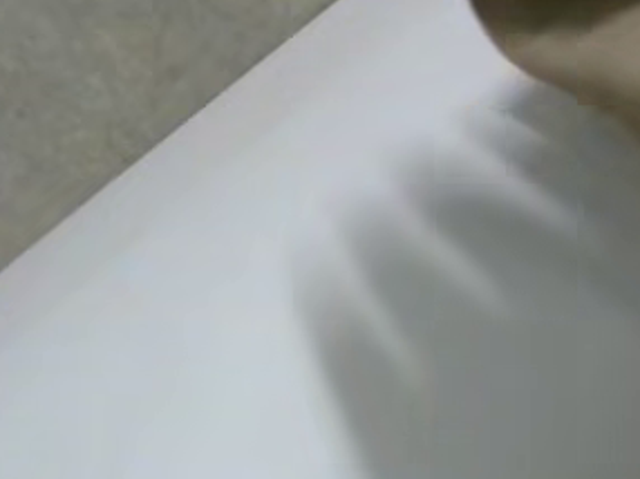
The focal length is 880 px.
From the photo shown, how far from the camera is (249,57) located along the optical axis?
57.7 cm

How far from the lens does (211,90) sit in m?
0.581

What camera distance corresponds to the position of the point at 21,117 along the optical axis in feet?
1.863

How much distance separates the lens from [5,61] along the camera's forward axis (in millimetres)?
555

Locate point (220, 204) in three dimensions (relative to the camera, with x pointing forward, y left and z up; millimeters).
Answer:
(398, 43, 16)

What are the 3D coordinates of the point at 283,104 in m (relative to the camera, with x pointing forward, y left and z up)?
(0.462, 0.019, 0.071)

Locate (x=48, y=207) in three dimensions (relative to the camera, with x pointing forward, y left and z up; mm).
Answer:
(590, 172, 22)

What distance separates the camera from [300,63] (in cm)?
50.1

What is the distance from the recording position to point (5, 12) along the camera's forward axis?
0.544 meters

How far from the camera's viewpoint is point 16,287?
53.1cm

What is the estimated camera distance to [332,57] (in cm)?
46.9

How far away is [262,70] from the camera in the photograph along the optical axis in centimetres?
55.3
